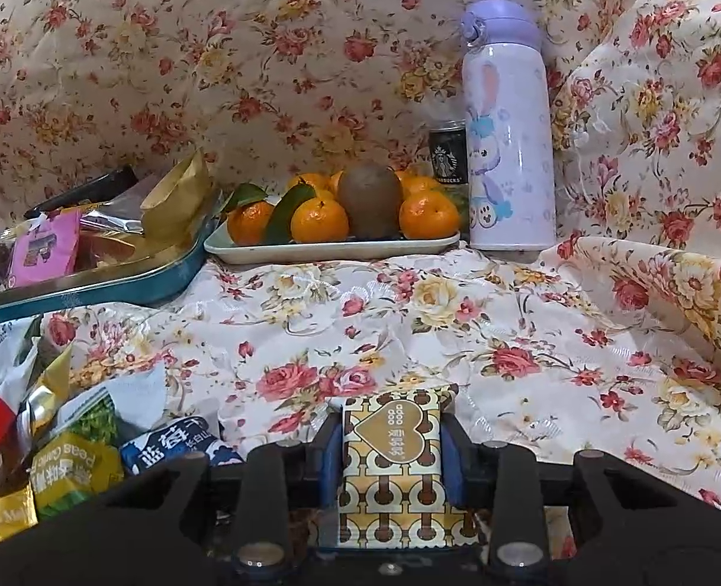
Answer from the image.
[request] Can you tell me which is farther away, the surface at (x=636, y=310) or the surface at (x=643, y=427)?
[reply] surface at (x=636, y=310)
[request] In three-dimensional space, how far apart are the surface at (x=643, y=427) and the surface at (x=196, y=357)? I need it in metres. Round it.
[reply] 0.22
[request] What is the depth value of the surface at (x=196, y=357)? I need it in metres. Round it.
[reply] 0.22
[request] The surface at (x=495, y=222) is how far from the surface at (x=636, y=310)? I need it in metres. Round it.
[reply] 0.11
[request] is the surface at (x=495, y=222) more distant from the lens than the surface at (x=411, y=124)
True or false?
[reply] False
[request] Based on this photo, what's the distance between the surface at (x=355, y=209) and the surface at (x=411, y=124)? I need it in metres. Round it.
[reply] 0.12
